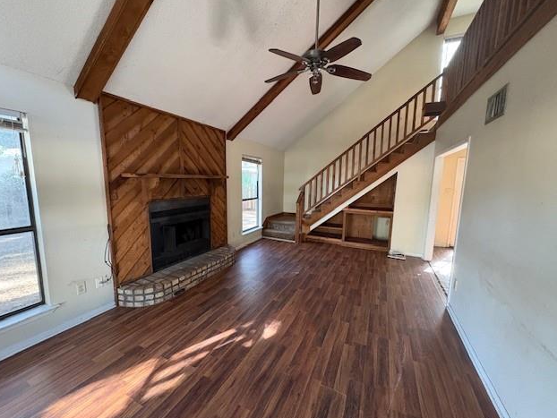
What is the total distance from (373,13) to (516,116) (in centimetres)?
308

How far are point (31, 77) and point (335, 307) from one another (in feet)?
12.6

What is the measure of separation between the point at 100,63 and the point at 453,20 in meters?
6.86

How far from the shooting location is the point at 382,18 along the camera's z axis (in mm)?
3896

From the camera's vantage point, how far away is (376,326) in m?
2.54

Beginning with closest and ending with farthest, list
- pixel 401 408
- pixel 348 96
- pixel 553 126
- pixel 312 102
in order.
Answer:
pixel 553 126, pixel 401 408, pixel 312 102, pixel 348 96

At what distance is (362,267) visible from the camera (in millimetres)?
4232

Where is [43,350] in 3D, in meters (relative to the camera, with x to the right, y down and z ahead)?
(-2.16, 1.30, 2.13)

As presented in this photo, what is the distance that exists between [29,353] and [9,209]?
131 centimetres

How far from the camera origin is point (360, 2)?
3.24 meters

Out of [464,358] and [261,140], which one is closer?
[464,358]

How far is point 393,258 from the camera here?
473cm

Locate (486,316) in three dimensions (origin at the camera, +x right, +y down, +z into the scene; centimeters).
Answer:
(174, 90, 196)

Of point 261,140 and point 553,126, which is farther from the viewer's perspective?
point 261,140

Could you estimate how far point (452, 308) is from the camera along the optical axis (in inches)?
108

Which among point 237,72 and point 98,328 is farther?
point 237,72

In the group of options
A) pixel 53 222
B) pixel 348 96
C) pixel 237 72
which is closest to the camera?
pixel 53 222

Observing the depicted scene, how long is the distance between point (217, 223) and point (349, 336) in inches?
122

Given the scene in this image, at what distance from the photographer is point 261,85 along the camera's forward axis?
12.6 ft

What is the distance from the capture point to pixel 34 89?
210cm

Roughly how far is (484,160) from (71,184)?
4065mm

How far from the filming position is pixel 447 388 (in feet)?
5.86

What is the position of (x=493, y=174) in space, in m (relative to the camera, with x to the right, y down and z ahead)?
(1.85, -0.29, 2.03)
